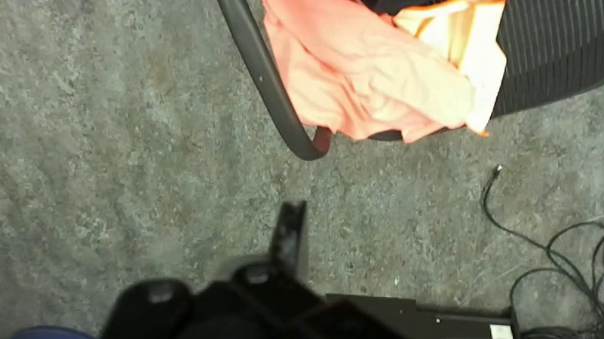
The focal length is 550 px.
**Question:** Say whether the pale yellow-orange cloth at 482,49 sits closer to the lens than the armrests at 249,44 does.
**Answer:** no

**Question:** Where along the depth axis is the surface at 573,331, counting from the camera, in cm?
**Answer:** 184.0 centimetres

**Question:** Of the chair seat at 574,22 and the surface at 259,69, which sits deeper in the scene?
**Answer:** the chair seat at 574,22

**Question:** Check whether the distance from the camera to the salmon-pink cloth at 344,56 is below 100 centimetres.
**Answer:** yes

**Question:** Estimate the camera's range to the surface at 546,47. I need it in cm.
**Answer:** 83.0 centimetres

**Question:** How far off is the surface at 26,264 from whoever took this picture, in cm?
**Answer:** 195.9 centimetres

